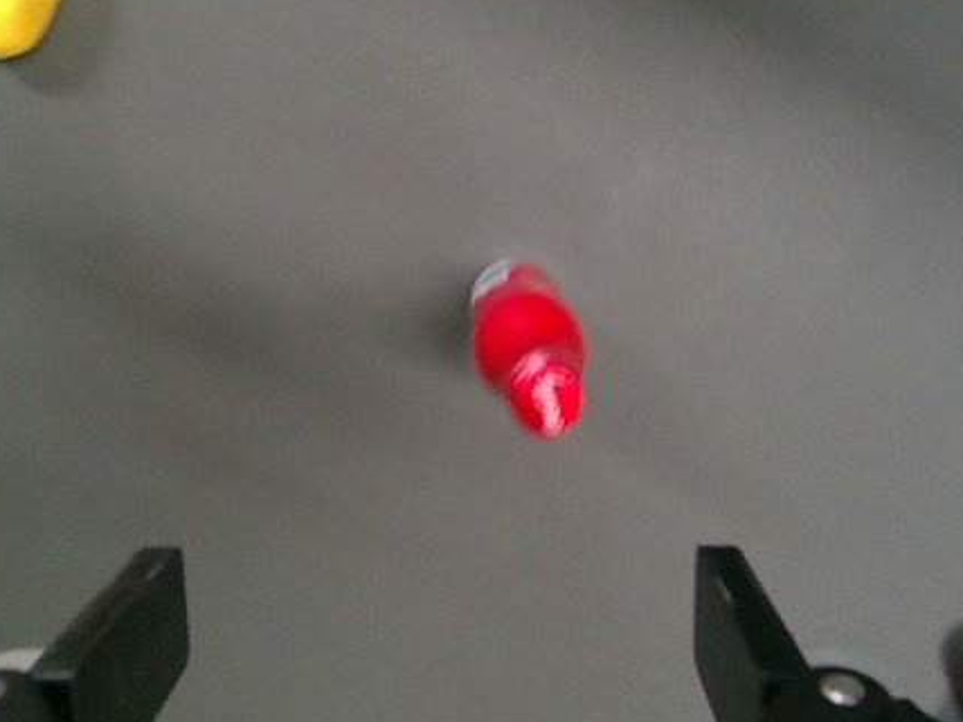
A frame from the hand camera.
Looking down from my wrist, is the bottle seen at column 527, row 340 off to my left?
nope
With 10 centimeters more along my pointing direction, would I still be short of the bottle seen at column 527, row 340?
yep
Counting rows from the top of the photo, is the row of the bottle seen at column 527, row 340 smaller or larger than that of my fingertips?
smaller
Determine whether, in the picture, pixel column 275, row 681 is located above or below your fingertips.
below
